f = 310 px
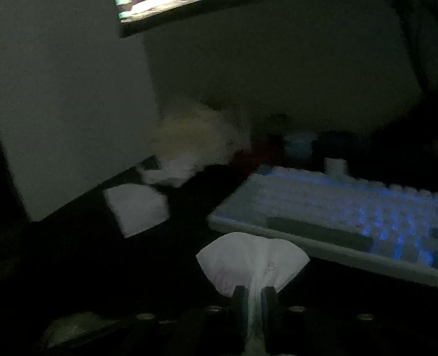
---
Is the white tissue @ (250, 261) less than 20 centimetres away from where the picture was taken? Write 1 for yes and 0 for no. 1
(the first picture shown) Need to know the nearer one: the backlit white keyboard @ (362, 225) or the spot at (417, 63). backlit white keyboard @ (362, 225)
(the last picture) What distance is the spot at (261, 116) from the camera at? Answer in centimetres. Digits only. 59.5
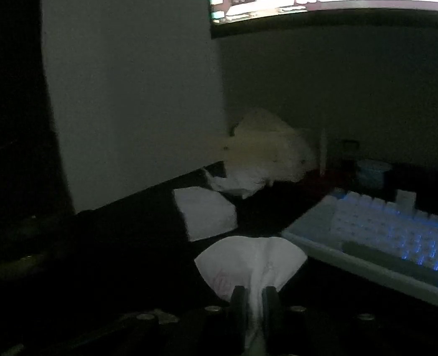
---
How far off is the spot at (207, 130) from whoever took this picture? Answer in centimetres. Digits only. 77.9
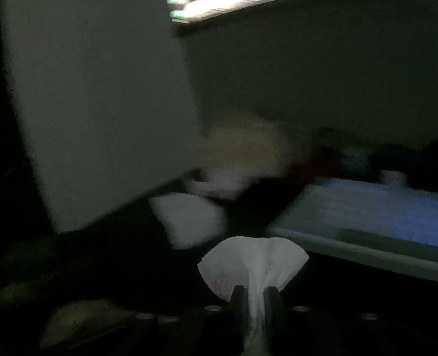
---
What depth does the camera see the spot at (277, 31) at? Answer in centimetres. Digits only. 53.2
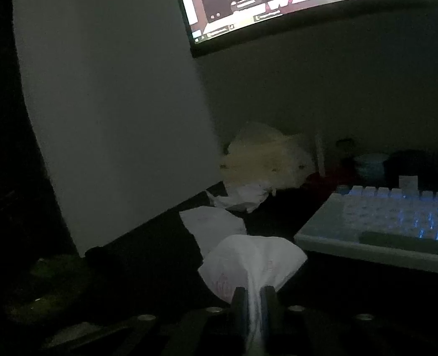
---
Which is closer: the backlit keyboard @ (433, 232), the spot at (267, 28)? backlit keyboard @ (433, 232)
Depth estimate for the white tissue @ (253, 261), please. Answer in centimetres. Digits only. 13.2
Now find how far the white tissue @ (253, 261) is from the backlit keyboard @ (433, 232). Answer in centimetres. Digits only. 24.3
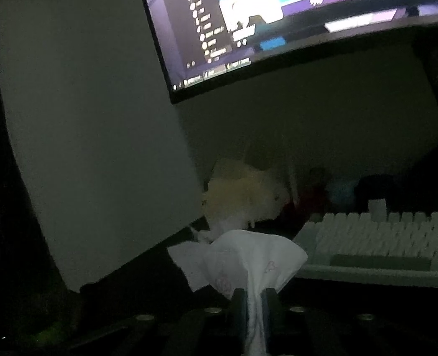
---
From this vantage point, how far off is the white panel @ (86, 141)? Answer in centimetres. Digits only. 98.3
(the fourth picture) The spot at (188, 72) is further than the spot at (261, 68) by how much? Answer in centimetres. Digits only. 11.5
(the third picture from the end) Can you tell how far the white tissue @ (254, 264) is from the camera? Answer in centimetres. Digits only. 13.1
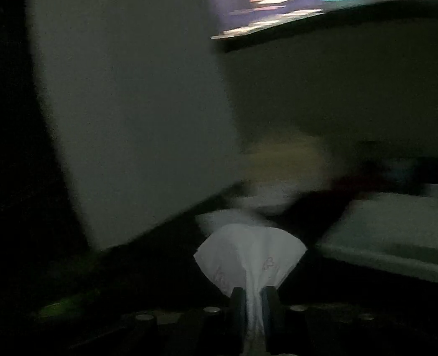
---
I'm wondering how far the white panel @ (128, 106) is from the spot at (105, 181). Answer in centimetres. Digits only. 29.2
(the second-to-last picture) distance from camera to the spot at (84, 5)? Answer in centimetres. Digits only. 81.9
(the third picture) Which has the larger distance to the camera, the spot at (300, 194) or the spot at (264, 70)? spot at (264, 70)
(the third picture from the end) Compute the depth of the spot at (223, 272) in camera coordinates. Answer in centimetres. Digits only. 13.8
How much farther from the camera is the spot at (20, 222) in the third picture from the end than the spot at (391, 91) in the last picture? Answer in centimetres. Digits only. 48.4
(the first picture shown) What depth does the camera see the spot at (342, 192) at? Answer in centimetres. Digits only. 35.1
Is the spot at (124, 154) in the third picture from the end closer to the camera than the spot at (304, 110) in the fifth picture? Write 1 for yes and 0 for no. 0
